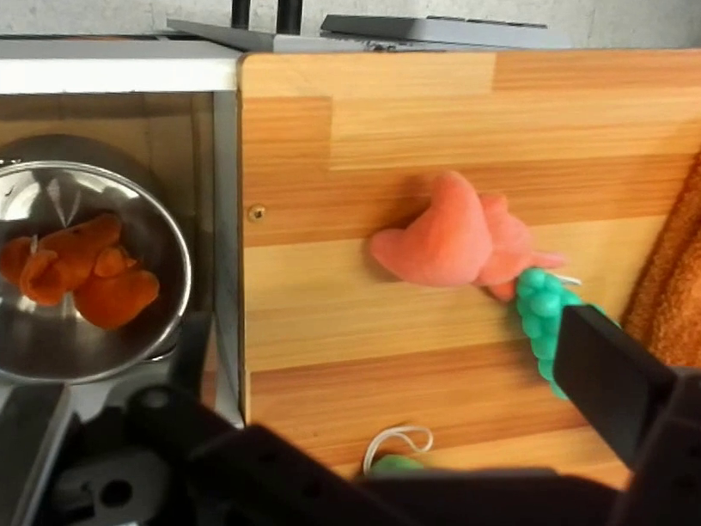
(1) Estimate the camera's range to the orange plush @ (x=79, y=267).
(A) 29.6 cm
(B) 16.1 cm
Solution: (A) 29.6 cm
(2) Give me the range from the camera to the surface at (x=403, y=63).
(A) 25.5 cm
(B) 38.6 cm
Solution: (A) 25.5 cm
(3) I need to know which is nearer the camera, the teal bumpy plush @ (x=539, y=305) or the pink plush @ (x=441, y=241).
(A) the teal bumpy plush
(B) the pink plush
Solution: (B) the pink plush
